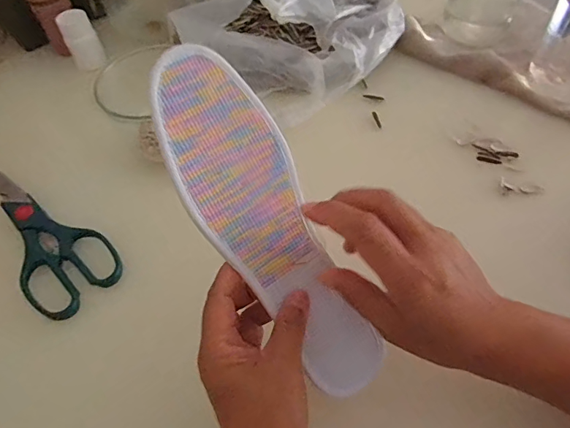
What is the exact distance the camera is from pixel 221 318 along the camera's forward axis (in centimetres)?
26.1

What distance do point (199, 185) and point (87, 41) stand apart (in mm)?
390

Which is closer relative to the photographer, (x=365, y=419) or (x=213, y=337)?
(x=213, y=337)

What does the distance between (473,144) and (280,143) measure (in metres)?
0.251

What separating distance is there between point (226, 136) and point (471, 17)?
1.353 ft

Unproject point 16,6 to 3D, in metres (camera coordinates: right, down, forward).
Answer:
(-0.339, -0.263, 0.563)

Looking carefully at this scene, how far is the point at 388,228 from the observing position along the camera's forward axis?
9.54 inches

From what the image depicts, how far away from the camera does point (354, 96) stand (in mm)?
496

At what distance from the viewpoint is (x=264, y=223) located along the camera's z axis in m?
0.285

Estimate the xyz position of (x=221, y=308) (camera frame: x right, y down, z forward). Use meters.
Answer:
(-0.038, 0.057, 0.264)

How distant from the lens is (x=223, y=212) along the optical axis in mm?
275

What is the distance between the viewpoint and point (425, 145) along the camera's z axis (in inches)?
17.68

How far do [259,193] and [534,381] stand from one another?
20.3 cm

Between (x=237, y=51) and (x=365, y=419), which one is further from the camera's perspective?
(x=237, y=51)

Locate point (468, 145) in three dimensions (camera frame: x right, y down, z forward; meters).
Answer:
(0.188, -0.070, 0.443)

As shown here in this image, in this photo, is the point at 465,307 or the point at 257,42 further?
the point at 257,42

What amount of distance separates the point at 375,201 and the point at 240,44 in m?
0.322

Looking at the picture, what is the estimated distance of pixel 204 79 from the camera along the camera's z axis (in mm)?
275

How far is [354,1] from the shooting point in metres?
0.554

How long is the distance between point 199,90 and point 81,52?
1.187ft

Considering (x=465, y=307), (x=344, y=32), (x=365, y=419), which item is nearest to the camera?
(x=465, y=307)

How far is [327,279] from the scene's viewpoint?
0.923 feet

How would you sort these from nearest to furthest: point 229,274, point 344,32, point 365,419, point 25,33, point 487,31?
point 229,274, point 365,419, point 344,32, point 487,31, point 25,33
